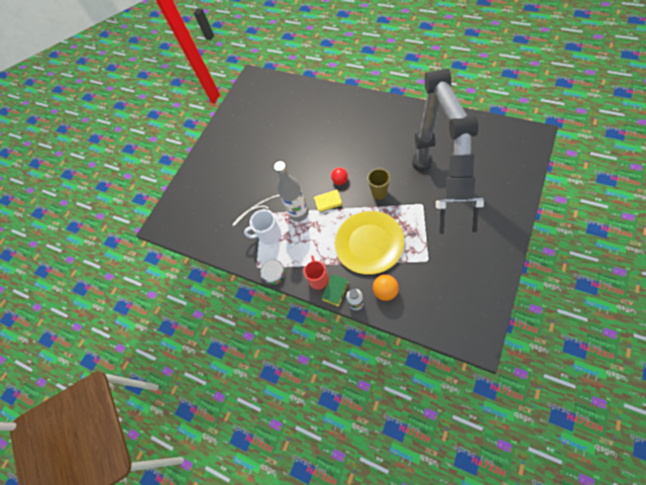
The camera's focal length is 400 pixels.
Q1. How far does the plate at 368,241 lie from the point of view of this shot? No need to be exact. Write numbers in words.
A1. one hundred forty-three centimetres

Q2. Can you tell if point 445,82 is closer to the camera than point 89,429? Return a boolean.
A2. true

Q3. Check if the mug at 263,223 is closer to camera than point 340,433. Return a boolean.
A3. true

